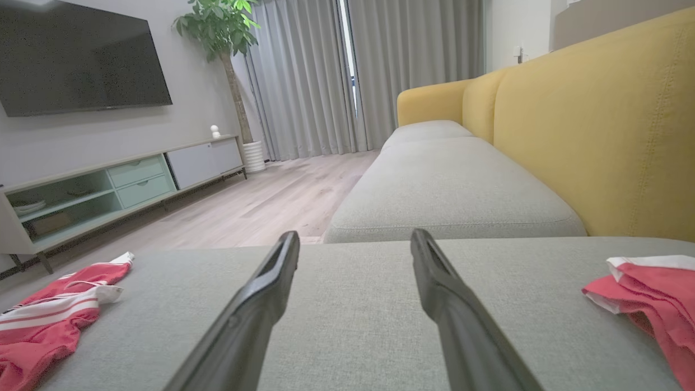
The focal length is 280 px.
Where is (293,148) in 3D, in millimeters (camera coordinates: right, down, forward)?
(-790, -689, 4126)

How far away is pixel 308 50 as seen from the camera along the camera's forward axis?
370.0 cm

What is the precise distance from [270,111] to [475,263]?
4.124 m

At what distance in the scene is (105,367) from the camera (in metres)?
0.269

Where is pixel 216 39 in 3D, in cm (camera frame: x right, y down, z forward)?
(-142.2, -169.0, 309.4)

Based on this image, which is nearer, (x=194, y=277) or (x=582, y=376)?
(x=582, y=376)

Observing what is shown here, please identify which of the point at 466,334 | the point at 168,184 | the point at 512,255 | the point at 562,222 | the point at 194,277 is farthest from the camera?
the point at 168,184

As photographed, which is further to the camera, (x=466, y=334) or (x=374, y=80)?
(x=374, y=80)

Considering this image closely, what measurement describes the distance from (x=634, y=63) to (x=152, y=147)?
306.9 cm

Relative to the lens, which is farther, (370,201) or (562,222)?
(370,201)

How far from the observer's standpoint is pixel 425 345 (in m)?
0.236

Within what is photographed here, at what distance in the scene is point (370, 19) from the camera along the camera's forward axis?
3412mm

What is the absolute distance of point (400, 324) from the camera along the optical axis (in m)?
0.263

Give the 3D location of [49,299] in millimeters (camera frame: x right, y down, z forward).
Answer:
(-411, 142, 354)

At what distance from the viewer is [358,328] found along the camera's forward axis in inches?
10.50

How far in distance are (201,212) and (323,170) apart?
4.237 ft

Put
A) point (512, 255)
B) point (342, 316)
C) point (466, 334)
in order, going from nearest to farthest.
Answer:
point (466, 334), point (342, 316), point (512, 255)

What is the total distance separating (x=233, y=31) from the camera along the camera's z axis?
10.071ft

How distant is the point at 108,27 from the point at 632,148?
313.5 centimetres

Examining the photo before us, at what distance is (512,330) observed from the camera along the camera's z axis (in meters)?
0.238

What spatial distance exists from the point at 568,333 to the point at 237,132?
387.4cm

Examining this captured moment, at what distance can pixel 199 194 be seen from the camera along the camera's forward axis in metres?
2.847

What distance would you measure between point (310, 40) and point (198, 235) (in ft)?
9.800
